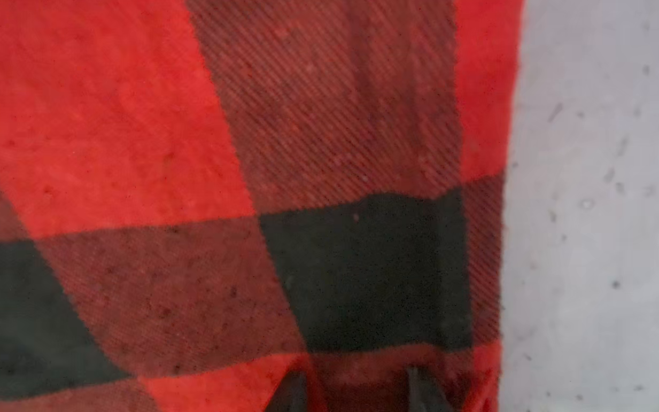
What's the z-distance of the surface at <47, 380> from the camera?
That's 11.4 cm.
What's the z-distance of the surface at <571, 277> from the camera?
That's 8.3 cm.
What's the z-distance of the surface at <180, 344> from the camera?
That's 10.3 cm.
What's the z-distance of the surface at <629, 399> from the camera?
That's 8.5 cm.
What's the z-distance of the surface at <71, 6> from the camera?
That's 7.0 cm.
